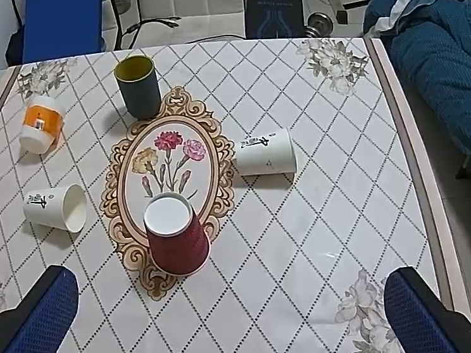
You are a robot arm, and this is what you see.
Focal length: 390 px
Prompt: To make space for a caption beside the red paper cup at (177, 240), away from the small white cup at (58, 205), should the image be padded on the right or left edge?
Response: Right.

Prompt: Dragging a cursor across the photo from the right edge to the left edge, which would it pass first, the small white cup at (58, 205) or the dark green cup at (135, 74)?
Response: The dark green cup.

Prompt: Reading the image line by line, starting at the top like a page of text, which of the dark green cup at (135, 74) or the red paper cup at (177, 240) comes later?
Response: The red paper cup.

